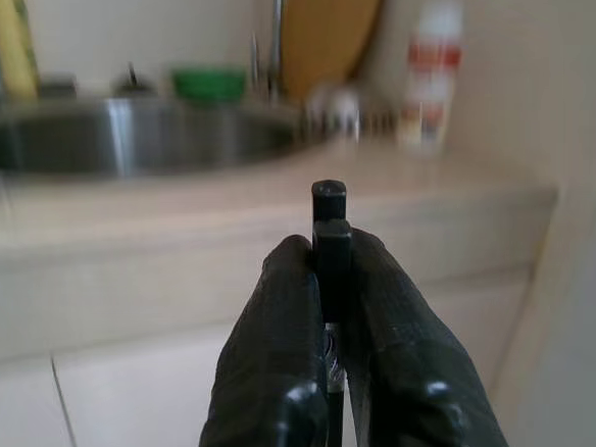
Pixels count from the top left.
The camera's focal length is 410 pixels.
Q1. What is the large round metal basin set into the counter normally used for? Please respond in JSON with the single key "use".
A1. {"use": "washing dishes, food and hands"}

Q2. The point at [533, 290] — depth (centimetres)?
A2. About 39.0 centimetres

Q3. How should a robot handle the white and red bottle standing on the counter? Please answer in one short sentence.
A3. It should grip the bottle gently around its body and keep it upright.

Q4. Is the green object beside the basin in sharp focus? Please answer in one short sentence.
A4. No, the green object appears blurred.

Q5. The point at [208, 321] closer than the spot near [330, 226]? Answer yes or no.
A5. No

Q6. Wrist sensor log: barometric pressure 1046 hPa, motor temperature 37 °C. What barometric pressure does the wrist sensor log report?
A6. 1046 hPa

